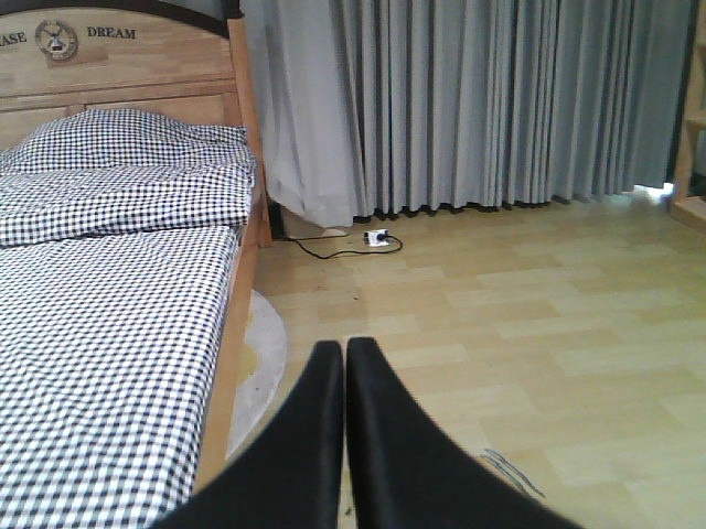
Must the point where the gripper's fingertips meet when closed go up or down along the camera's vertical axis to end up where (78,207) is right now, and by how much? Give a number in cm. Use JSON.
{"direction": "up", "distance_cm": 12.4}

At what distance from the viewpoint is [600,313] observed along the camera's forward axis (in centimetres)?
179.4

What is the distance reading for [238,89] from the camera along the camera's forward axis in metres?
2.38

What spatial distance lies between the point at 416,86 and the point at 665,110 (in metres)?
1.31

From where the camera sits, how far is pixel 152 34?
2284mm

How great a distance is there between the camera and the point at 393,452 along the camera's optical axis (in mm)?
79

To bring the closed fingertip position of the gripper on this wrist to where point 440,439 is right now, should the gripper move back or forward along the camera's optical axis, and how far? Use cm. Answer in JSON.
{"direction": "back", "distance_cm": 3.5}

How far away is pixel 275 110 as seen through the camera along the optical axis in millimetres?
2554

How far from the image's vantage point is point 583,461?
4.051 feet

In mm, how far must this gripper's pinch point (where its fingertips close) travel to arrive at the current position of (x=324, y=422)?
44

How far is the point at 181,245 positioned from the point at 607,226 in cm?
189.1

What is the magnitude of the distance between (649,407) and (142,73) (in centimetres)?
217.4

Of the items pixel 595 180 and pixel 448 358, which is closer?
pixel 448 358

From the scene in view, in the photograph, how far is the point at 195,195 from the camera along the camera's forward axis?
61.29 inches

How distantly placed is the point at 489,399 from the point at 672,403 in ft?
1.70

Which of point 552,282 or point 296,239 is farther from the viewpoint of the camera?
point 296,239

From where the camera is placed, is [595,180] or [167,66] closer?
[167,66]

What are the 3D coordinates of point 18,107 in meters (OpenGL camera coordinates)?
(-1.363, 0.560, -2.325)

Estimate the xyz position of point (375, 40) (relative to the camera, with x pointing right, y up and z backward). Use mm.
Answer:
(154, 942, -2588)

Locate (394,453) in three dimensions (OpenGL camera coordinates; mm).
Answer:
(7, -30, -78)

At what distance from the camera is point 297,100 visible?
2496 mm

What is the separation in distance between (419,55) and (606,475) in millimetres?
1993

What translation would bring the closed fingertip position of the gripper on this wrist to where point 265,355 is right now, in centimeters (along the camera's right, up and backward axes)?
(-22.8, -30.8, -149.5)

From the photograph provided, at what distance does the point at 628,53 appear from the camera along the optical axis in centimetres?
272.3

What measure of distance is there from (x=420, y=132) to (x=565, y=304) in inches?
48.28

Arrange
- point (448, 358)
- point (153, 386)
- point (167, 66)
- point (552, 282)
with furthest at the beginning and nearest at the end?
1. point (167, 66)
2. point (552, 282)
3. point (448, 358)
4. point (153, 386)

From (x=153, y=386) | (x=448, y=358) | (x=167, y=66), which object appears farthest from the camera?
(x=167, y=66)
